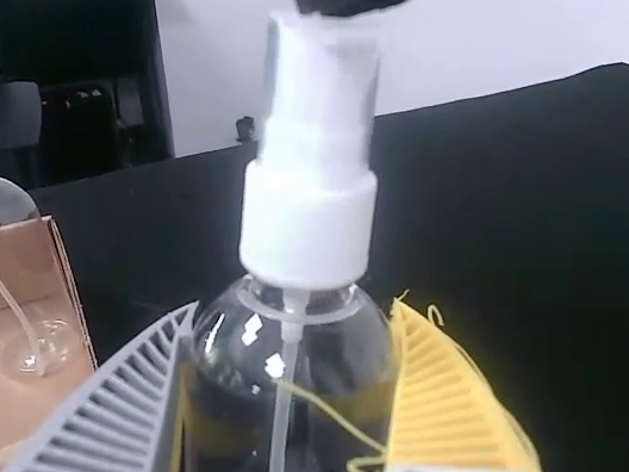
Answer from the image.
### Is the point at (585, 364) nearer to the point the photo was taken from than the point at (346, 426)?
no

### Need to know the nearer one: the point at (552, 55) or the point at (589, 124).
Measured from the camera, the closer of the point at (552, 55) and the point at (589, 124) is the point at (589, 124).

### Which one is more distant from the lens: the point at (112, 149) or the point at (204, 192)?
Of the pair the point at (112, 149) and the point at (204, 192), the one farther out is the point at (112, 149).

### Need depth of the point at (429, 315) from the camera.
In camera coordinates, the point at (429, 315) has a depth of 33.8 cm.

